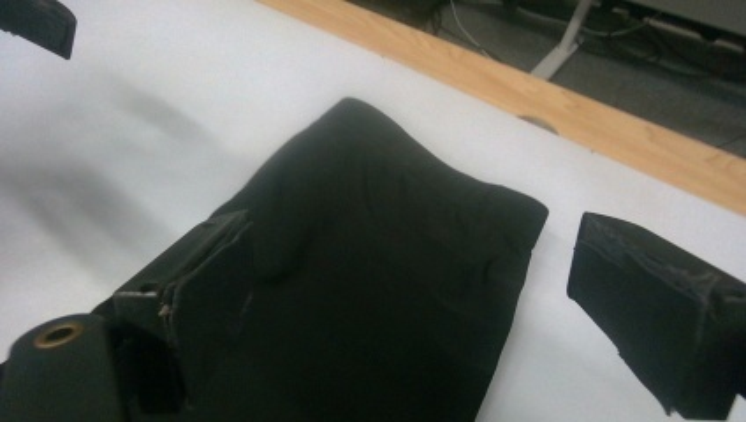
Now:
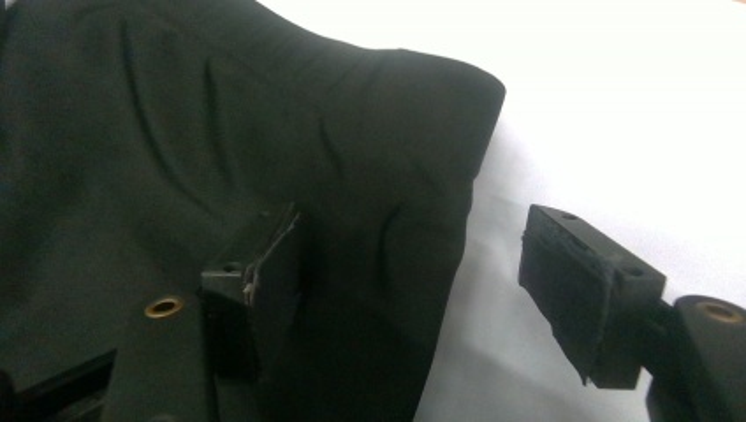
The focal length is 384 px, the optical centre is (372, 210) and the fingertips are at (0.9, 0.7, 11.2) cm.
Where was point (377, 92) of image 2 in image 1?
[488, 201]
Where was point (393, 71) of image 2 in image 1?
[496, 194]
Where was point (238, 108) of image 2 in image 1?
[416, 198]
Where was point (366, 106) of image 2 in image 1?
[482, 207]
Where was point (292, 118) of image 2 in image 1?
[443, 207]
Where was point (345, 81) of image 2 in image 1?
[471, 194]
